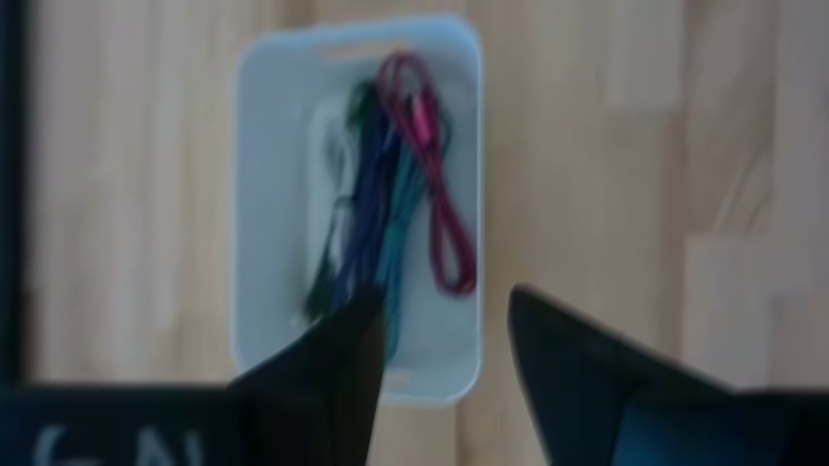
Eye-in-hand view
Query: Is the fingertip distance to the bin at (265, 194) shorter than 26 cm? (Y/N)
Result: Y
